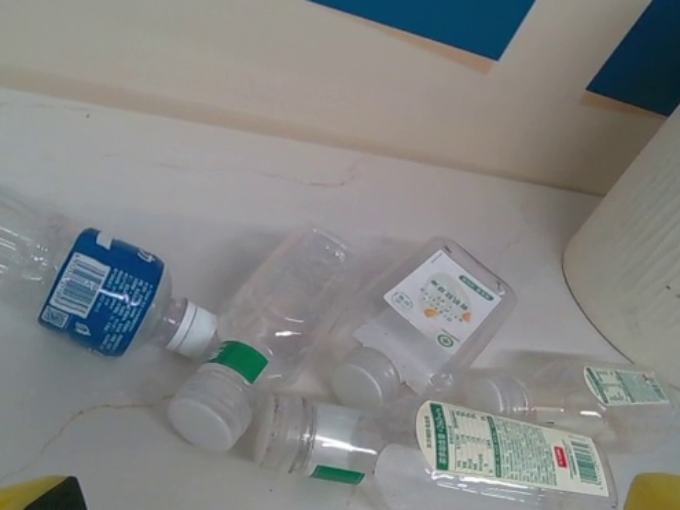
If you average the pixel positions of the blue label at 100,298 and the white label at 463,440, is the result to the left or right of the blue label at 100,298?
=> Right
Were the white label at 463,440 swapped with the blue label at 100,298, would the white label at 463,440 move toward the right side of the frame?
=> No
